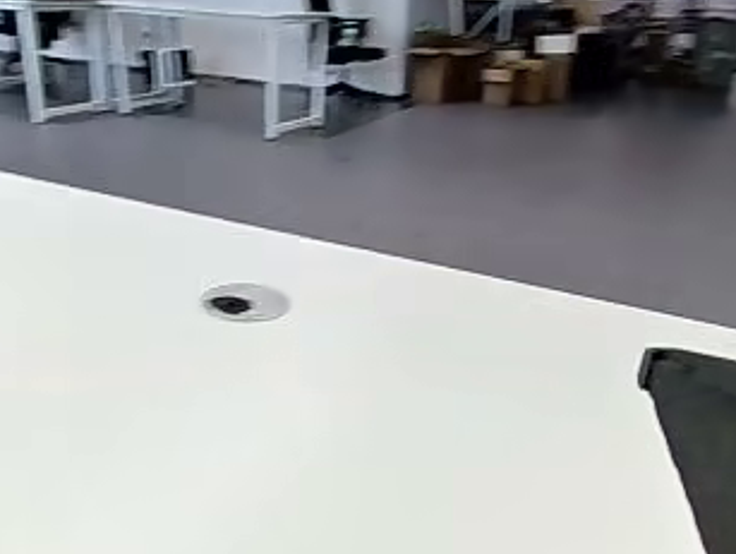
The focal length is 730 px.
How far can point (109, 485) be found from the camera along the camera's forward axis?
0.890ft

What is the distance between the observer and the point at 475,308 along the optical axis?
459mm

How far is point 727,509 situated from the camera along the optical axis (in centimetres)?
8.2

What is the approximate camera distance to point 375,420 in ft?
1.089

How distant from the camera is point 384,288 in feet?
1.560

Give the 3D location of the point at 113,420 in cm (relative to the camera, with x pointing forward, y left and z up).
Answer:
(31.2, 11.3, -6.4)

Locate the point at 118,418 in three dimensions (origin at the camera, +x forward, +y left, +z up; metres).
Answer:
(0.314, 0.112, -0.063)

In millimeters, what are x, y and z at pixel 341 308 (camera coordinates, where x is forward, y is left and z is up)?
(442, 17, -19)

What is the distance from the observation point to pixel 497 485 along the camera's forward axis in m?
0.297

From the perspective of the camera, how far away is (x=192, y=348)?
14.92 inches

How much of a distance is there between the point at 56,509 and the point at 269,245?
30.0 centimetres

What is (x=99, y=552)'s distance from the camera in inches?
9.40

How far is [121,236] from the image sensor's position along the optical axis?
529 millimetres

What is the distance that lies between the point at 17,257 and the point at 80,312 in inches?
4.09
